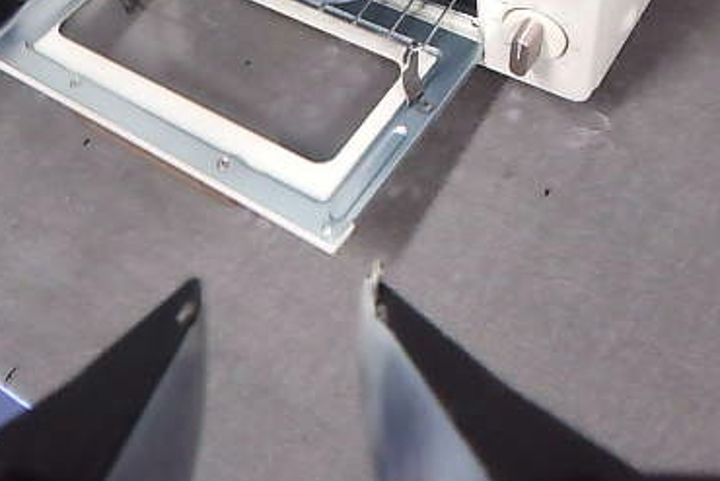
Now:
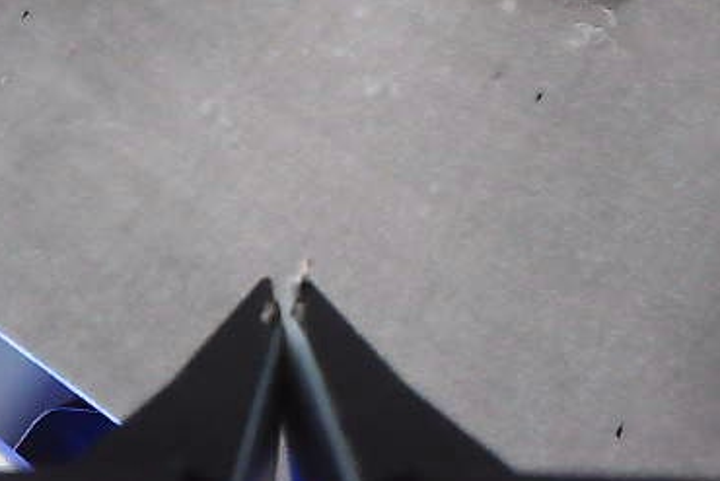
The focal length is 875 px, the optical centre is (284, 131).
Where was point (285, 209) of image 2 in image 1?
[321, 302]
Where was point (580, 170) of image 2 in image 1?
[590, 255]
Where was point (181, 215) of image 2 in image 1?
[227, 311]
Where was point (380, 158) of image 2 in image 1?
[406, 253]
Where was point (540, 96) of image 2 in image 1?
[547, 191]
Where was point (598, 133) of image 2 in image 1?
[603, 222]
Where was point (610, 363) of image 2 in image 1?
[632, 432]
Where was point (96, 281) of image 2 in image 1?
hidden
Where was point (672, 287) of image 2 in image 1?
[683, 358]
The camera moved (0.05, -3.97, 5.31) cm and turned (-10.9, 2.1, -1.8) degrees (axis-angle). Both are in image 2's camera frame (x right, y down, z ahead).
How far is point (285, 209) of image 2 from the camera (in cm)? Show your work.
Same point in image 1: (321, 302)
Lens distortion: small
Corrected for the turn = (321, 302) rotated by (10.9, -2.1, 1.8) degrees = (286, 134)
Disparity in y = 134 - 209 = -75 px
Pixels from centre = 134 - 131 = 3 px
Depth = (focal length * move down - pixels from centre * move ahead) / disparity = (875 * (-3.97) - 3 * 5.31) / (-75) = (-3473.75 - 15.93) / (-75) = -3489.68 / (-75) = 46.5 cm
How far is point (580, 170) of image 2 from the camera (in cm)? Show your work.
Same point in image 1: (590, 255)
Lens distortion: small
Corrected for the turn = (590, 255) rotated by (10.9, -2.1, 1.8) degrees = (550, 96)
Disparity in y = 96 - 170 = -74 px
Pixels from centre = 96 - 131 = -35 px
Depth = (focal length * move down - pixels from centre * move ahead) / disparity = (875 * (-3.97) - (-35) * 5.31) / (-74) = (-3473.75 - (-185.85)) / (-74) = -3287.9 / (-74) = 44.4 cm
